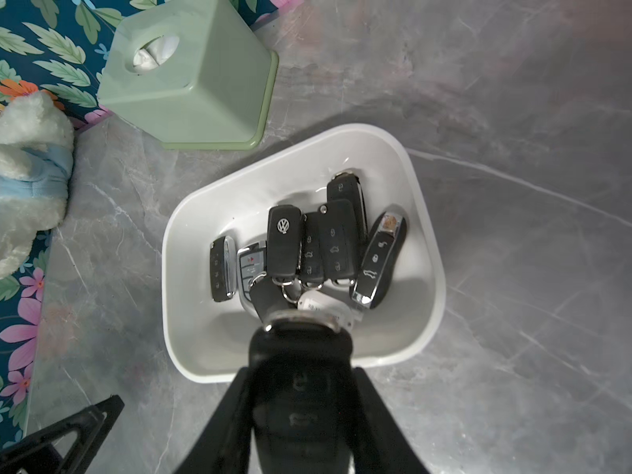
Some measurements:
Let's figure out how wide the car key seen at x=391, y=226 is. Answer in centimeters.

2.5 cm

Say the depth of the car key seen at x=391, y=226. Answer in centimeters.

22.3 cm

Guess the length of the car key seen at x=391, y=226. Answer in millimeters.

78 mm

